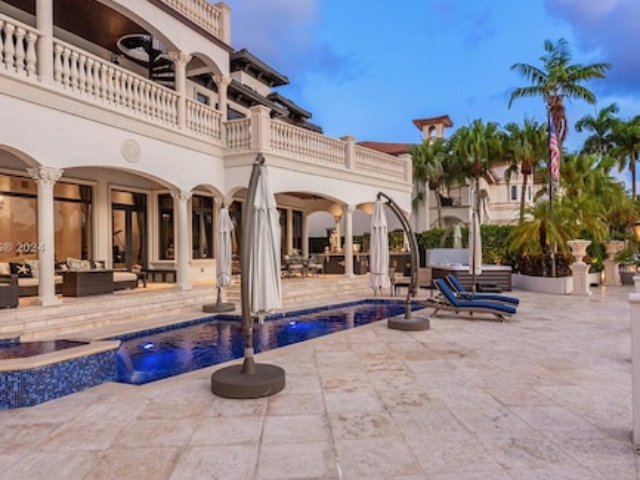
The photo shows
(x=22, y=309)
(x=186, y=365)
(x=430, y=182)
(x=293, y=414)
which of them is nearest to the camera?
(x=293, y=414)

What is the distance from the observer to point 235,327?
9781 millimetres

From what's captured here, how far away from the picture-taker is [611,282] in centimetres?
1825

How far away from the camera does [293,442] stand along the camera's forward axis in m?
3.64

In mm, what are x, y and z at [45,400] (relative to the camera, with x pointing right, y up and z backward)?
(-3015, -1774, -4793)

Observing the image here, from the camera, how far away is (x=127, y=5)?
1085 centimetres

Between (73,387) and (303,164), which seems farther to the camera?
(303,164)

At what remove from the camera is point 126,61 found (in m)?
14.6

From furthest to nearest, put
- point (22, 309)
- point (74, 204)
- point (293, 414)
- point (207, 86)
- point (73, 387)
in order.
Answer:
point (207, 86) > point (74, 204) > point (22, 309) > point (73, 387) > point (293, 414)

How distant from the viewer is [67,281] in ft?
34.0

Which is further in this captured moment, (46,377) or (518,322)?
(518,322)

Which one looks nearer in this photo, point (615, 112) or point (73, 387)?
point (73, 387)

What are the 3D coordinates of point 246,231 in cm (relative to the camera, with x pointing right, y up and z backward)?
(-89, 10, -526)

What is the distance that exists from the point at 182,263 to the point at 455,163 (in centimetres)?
2201

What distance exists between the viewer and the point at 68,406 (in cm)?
461

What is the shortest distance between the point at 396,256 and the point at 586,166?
10794mm

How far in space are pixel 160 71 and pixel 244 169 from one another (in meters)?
5.52

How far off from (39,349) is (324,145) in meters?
12.3

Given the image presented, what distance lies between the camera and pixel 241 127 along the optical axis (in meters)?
13.8

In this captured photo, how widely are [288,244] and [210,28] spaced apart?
962cm

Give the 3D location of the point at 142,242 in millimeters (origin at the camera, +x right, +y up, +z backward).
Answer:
(-6084, -115, -15053)

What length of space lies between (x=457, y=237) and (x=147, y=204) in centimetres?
1337

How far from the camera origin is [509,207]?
115 feet
